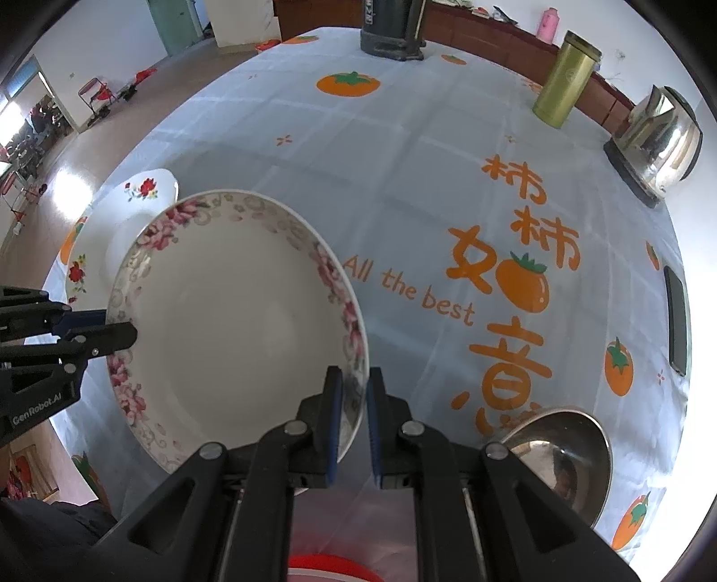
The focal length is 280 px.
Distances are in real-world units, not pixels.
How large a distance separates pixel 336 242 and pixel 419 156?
132mm

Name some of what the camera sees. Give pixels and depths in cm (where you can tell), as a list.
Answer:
- steel bowl [564, 452]: 11.8 cm
- green canister [564, 80]
- dark appliance [395, 32]
- steel kettle [659, 139]
- phone [676, 323]

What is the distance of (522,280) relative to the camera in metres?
0.195

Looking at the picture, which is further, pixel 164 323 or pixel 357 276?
pixel 357 276

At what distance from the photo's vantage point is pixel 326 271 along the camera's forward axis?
0.130 meters

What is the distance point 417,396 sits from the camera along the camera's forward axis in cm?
17.0

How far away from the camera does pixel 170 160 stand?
0.846 ft

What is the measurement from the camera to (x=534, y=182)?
0.232 meters

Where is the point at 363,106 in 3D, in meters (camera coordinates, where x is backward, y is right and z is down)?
(-0.271, 0.015, -0.244)

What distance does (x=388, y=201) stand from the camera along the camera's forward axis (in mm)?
220

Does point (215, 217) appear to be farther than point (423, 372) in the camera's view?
No

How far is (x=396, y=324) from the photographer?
0.187 m

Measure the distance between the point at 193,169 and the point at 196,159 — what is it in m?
0.019

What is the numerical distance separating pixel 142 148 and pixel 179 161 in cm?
13.4

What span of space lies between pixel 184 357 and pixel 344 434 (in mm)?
112

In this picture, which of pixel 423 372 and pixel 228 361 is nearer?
pixel 228 361

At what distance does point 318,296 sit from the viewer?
138 mm

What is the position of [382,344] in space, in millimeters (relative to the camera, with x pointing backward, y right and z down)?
(-182, 22, 25)
